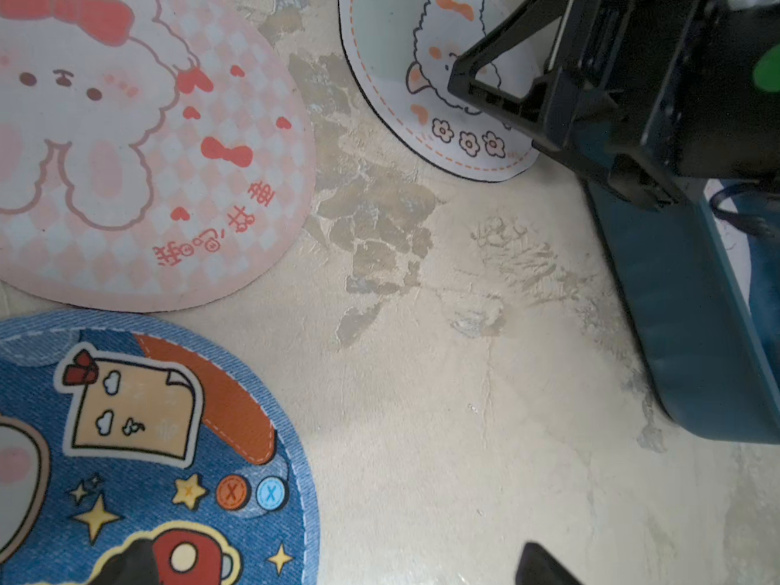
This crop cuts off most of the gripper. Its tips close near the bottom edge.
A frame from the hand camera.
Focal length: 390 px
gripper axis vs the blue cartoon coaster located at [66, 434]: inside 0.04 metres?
No
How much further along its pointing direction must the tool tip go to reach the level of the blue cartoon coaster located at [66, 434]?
0.054 metres
